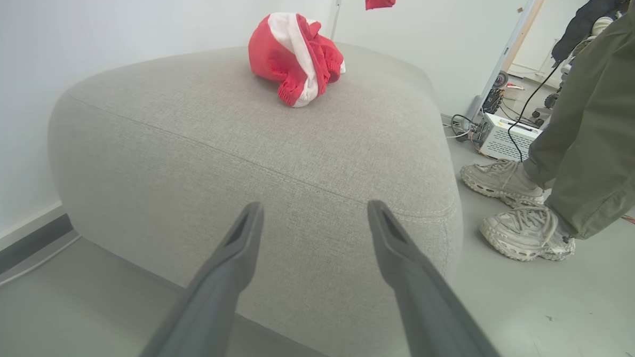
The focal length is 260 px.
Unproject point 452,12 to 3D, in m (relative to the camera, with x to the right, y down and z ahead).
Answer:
(0.611, -0.756, 1.142)

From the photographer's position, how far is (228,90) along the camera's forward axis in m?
0.33

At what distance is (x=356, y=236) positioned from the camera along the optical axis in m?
0.24

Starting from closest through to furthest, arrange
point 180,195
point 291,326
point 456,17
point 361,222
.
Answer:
point 361,222 → point 180,195 → point 291,326 → point 456,17

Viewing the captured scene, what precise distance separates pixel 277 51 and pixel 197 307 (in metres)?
0.30

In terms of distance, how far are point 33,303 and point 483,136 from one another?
4.955ft

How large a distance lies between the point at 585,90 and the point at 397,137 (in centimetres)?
63.2

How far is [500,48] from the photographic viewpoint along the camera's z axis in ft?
3.78

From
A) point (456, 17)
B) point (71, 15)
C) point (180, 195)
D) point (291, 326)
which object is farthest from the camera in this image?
point (456, 17)

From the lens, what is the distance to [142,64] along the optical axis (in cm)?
38.5

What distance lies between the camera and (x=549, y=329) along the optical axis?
0.54m

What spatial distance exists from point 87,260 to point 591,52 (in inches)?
45.64

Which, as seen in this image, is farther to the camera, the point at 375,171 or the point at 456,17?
the point at 456,17

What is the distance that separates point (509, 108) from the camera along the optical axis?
2017mm

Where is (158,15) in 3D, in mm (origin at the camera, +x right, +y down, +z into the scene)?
(-334, -343, 530)

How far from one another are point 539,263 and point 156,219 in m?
0.89

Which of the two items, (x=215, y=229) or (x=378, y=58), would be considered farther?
(x=378, y=58)

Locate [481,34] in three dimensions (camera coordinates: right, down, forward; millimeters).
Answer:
(747, -656, 1151)

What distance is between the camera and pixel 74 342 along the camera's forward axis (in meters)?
0.37

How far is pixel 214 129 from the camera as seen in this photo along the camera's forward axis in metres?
0.28

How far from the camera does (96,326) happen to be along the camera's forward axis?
392 mm

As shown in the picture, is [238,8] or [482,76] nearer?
[238,8]

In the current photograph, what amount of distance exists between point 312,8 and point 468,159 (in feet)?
3.18
